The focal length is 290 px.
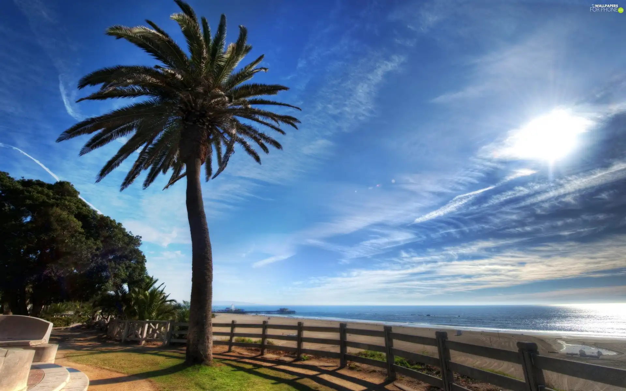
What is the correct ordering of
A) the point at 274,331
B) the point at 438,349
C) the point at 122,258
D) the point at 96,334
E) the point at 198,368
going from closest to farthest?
the point at 438,349, the point at 198,368, the point at 96,334, the point at 122,258, the point at 274,331

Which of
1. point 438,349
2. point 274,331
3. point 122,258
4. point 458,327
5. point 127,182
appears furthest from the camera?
point 458,327

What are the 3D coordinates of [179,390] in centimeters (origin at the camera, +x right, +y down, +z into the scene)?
(-319, 467, 688)

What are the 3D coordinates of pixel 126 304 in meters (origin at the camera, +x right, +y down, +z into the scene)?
(-11.80, 6.88, 18.19)

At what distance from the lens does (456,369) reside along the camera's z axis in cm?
630

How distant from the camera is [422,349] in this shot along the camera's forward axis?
57.7ft

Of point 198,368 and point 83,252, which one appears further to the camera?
point 83,252

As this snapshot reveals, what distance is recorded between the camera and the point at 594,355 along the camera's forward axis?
18828 millimetres

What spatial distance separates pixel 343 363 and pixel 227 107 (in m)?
10.8

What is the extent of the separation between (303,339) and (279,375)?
2.42 m

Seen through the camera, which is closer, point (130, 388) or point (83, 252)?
point (130, 388)

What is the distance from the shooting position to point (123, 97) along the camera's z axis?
11.6 metres

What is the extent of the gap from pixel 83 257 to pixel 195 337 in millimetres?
16495

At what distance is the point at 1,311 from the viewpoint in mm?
27062

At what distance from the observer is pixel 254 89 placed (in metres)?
12.6

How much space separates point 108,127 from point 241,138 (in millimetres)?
5593

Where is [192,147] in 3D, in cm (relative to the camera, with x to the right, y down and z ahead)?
(-481, -192, 1150)

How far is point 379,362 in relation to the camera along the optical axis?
8.68 metres

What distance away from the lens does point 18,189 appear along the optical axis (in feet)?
65.7

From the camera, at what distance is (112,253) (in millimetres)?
22922

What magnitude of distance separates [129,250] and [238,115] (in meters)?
18.1

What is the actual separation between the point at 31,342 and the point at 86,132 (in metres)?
7.57
